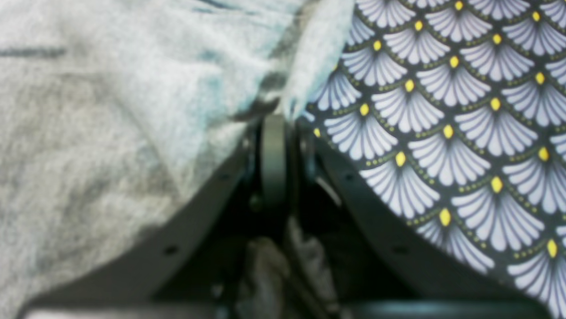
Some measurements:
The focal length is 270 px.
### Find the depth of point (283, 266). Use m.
0.097 metres

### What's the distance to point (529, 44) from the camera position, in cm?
13.8 centimetres

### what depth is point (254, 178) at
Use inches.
3.7 inches

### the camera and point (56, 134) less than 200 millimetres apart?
yes

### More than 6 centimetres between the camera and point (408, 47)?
yes

